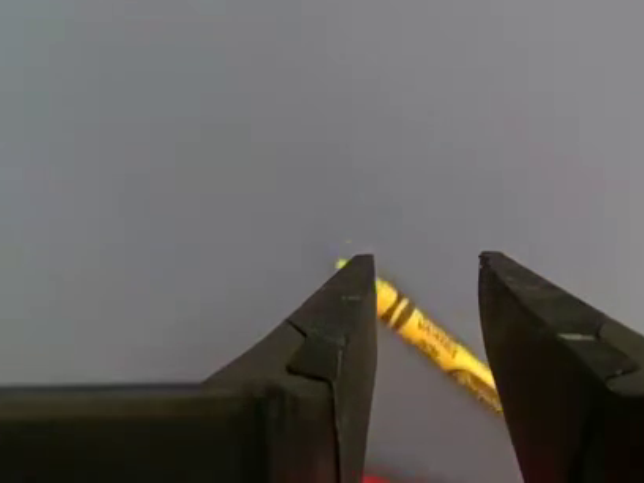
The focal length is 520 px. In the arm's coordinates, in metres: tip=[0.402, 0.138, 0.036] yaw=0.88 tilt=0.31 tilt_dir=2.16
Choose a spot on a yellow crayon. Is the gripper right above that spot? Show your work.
Yellow crayon: pixel (400, 314)
Where the gripper would land: (398, 254)
Gap right in the image: about 0.000 m
Gap up in the image: about -0.018 m
Image right, in the arm's axes = (cos(yaw), sin(yaw)) = (cos(0.88), sin(0.88)) = (0.637, 0.771)
Image up, in the arm's axes = (-sin(yaw), cos(yaw)) = (-0.771, 0.637)
Move = gap right * image right + gap up * image up = 0.000 * (0.637, 0.771) + (-0.018) * (-0.771, 0.637) = (0.014, -0.011) m
Goal = tip + move = (0.402, 0.138) + (0.014, -0.011) = (0.416, 0.127) m
Distance to move = sqrt(0.014^2 + (-0.011)^2) = 0.018 m
Lined up (within 0.02 m)? 0.018 < 0.02, so yes
